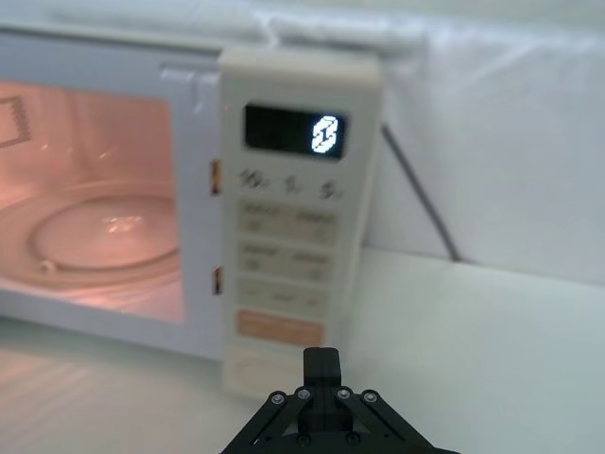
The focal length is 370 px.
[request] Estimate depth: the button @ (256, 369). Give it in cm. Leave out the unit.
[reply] 18.7
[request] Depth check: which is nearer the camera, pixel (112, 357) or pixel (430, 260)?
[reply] pixel (112, 357)
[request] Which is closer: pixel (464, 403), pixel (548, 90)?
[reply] pixel (464, 403)
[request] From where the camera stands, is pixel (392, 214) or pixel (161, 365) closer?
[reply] pixel (161, 365)
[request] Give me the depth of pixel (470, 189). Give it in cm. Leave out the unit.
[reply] 27.3
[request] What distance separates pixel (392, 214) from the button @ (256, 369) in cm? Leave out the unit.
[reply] 16.7
